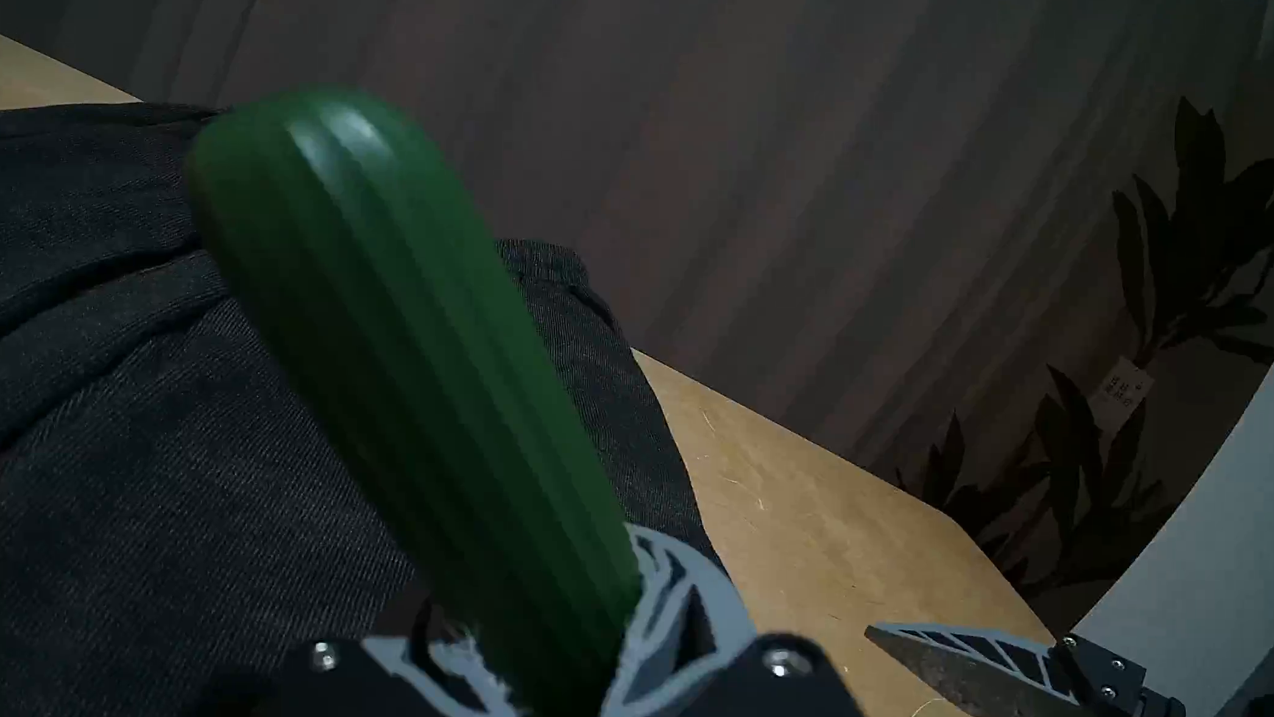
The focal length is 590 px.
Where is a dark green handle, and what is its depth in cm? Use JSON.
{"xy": [356, 250], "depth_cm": 6.2}
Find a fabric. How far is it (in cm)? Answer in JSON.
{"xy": [80, 515], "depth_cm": 11.8}
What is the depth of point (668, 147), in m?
1.040
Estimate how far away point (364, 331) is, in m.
0.064
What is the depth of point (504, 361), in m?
0.074
